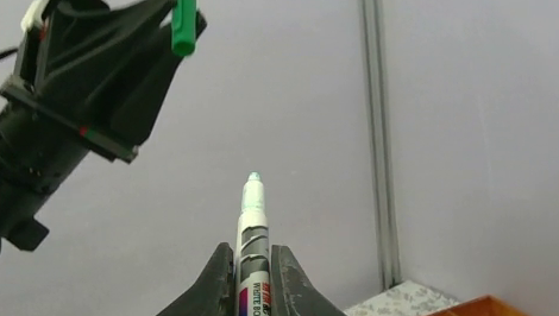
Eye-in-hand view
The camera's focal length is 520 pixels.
Going by depth from the camera, is the spot at x=121, y=290 the nearer one relative to the marker located at x=253, y=314? Write 1 for yes and 0 for no. Answer: 0
Give me the depth of the spot at x=553, y=182. Reply in plain English. Answer: Estimated at 738 mm.
Is the spot at x=99, y=271 further away from the camera than the spot at x=140, y=138? Write 1 for yes and 0 for no. Answer: 1
How far into the scene is the spot at x=270, y=179, counting from the camera? Reply in plain English. Answer: About 889 mm.
Along the viewing direction, how far away is the spot at x=291, y=233? Reply in plain English. Answer: 929 mm from the camera.
how far is it the spot at x=121, y=290 to the marker located at x=253, y=314
Reply in plain English. Answer: 716 mm
